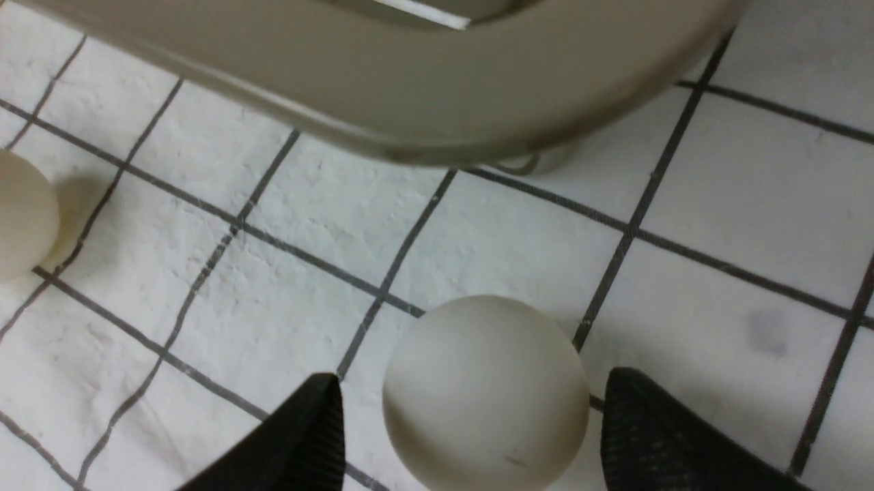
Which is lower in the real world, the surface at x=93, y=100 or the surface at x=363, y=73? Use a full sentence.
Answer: The one that's lower is the surface at x=93, y=100.
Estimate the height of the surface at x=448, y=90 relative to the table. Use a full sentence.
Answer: Relative to the table, the height of the surface at x=448, y=90 is 88 millimetres.
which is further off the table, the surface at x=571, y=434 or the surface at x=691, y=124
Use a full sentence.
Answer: The one that's higher is the surface at x=571, y=434.
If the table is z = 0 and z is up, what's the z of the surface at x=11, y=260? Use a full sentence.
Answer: Relative to the table, the height of the surface at x=11, y=260 is 15 millimetres.
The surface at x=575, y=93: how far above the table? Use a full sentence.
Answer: Measured up from the table, the surface at x=575, y=93 is at 88 millimetres.
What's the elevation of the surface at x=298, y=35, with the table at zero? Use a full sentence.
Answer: Relative to the table, the height of the surface at x=298, y=35 is 88 millimetres.
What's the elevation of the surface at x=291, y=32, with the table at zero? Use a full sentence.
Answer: The surface at x=291, y=32 is 88 millimetres above the table.
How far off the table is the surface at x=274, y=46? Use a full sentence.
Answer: Relative to the table, the height of the surface at x=274, y=46 is 88 millimetres.
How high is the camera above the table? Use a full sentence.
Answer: The lens's height over the table is 141 millimetres.
